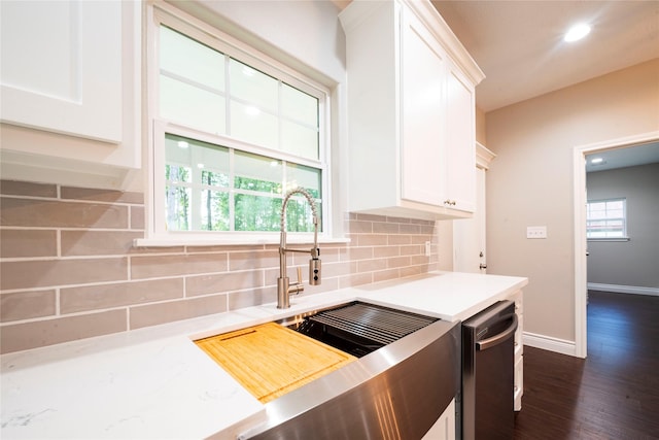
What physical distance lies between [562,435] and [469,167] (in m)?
1.72

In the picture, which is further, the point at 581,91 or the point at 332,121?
the point at 581,91

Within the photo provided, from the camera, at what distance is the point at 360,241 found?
158 centimetres

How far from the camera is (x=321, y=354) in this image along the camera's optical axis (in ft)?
2.35

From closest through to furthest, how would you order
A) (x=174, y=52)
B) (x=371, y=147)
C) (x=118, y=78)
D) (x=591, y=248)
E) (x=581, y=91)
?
(x=118, y=78) → (x=174, y=52) → (x=371, y=147) → (x=581, y=91) → (x=591, y=248)

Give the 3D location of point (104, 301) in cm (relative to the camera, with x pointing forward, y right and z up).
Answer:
(77, -66, -24)

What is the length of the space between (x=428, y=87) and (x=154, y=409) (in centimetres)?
173

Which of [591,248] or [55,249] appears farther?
[591,248]

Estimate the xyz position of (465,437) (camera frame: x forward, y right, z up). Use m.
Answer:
(0.93, 0.49, -0.78)

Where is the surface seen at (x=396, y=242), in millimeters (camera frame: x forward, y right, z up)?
(1840, 477, -160)

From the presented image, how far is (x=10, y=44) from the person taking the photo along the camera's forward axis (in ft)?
1.38

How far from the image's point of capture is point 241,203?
3.92 feet

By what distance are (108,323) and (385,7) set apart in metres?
1.76

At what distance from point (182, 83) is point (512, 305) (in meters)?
1.82

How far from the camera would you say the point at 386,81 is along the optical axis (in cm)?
133

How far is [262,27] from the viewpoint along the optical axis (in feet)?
3.82

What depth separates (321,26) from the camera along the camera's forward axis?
4.69 feet

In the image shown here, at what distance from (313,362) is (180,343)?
37 centimetres

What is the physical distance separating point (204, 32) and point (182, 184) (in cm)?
65

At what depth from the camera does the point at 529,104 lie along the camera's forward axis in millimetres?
2912

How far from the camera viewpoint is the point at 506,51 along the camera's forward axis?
7.00 ft

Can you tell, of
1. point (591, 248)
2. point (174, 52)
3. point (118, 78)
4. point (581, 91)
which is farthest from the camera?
point (591, 248)

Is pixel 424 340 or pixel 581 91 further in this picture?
pixel 581 91
